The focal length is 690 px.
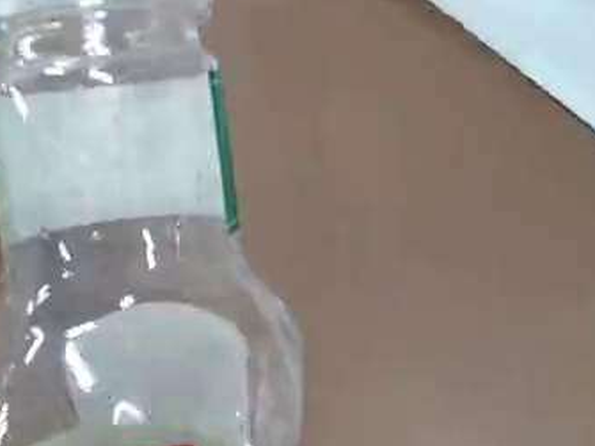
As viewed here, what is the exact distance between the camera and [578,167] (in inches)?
23.20

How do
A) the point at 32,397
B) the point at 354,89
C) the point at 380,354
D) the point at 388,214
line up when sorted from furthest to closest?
the point at 354,89, the point at 388,214, the point at 380,354, the point at 32,397

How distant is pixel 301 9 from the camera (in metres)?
0.653

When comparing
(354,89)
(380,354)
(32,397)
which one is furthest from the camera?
(354,89)

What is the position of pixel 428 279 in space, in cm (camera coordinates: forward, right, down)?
(56.6, 10.4, 4.6)

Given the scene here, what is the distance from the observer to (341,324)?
558 mm

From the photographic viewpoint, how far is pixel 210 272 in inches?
4.24

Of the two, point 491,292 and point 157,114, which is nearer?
point 157,114

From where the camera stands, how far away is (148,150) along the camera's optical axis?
10.3 cm

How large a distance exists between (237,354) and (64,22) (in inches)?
2.21

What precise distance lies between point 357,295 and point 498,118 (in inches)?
7.62

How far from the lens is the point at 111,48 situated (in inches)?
4.03

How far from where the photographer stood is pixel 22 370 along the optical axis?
0.320 ft

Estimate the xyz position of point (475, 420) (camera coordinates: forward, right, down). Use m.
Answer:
(0.530, 0.132, 0.149)

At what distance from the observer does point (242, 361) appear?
10.4 cm

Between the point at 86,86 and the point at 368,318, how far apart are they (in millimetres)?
476

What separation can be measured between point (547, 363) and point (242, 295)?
0.483m

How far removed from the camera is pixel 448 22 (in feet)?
2.100

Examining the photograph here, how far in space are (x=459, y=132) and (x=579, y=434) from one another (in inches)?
10.05

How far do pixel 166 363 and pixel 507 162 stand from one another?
536mm

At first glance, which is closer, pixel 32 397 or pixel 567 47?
pixel 32 397

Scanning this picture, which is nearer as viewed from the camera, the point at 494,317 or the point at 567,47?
the point at 494,317

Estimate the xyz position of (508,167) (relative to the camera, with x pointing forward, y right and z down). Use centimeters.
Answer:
(59.2, 17.1, -4.4)
